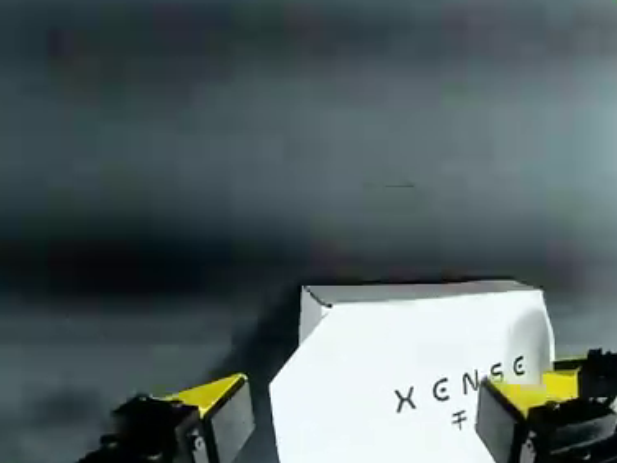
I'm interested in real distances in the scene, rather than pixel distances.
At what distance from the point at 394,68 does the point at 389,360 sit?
0.196 metres

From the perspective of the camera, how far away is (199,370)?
210 mm

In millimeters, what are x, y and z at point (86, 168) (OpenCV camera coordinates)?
(-136, -40, 176)

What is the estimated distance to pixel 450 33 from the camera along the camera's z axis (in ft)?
0.753

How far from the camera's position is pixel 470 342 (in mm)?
209

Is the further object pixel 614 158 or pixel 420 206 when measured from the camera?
pixel 614 158

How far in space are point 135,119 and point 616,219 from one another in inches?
21.11

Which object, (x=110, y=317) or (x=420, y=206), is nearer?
(x=110, y=317)

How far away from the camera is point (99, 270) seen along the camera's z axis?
18.5 cm

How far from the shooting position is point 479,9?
0.234 m

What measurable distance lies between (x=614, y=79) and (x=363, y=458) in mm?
544

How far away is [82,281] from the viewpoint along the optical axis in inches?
7.19

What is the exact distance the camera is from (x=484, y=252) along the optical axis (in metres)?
0.262

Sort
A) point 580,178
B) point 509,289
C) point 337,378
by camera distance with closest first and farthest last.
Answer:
point 337,378 → point 509,289 → point 580,178

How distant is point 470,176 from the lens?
249 millimetres

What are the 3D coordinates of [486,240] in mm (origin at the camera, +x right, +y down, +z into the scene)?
(147, 6, 261)

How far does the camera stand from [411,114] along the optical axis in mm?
229

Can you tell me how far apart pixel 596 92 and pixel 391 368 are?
411 mm

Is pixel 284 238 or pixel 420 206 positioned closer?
pixel 284 238

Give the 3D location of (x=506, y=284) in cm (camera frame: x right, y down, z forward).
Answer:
(16.5, 4.3, 25.4)

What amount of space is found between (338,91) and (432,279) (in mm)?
154

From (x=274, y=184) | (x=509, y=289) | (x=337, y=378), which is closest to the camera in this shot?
(x=337, y=378)

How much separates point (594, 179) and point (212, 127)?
40.5 centimetres
